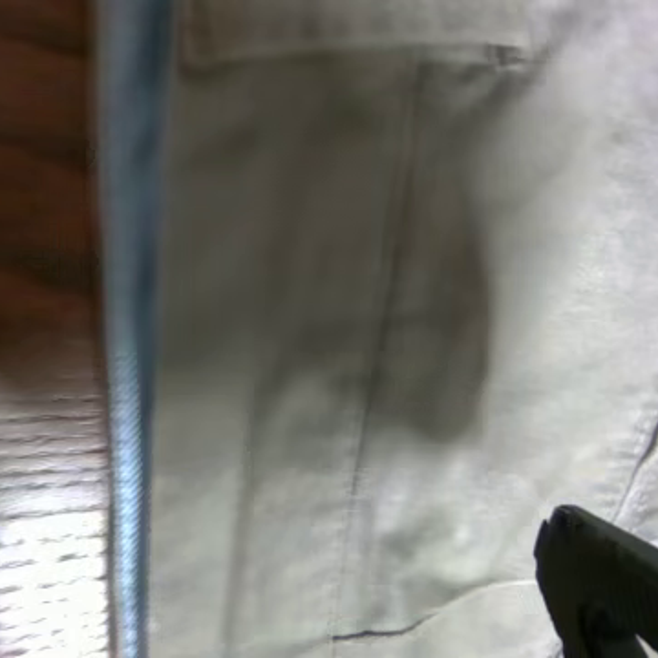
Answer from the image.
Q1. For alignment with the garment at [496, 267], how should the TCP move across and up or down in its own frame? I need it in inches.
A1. Right: 1.9 inches; up: 1.2 inches

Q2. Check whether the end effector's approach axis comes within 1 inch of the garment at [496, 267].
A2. Nope

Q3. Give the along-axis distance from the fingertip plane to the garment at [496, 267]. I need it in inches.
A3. Around 1.6 inches

